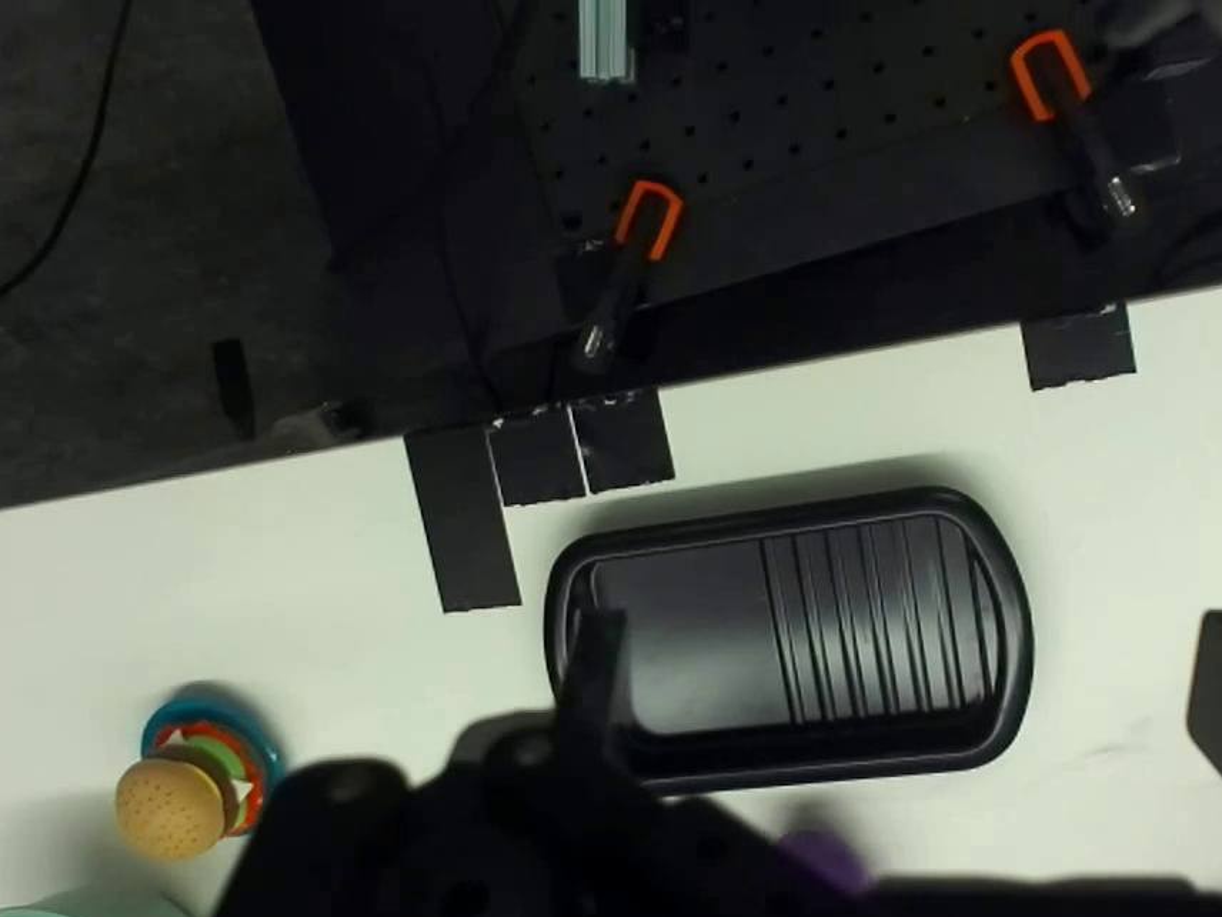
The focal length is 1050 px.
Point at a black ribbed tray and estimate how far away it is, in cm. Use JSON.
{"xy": [798, 642], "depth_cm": 57.7}
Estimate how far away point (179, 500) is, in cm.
64.5
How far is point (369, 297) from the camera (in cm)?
58.3
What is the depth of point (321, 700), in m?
0.66
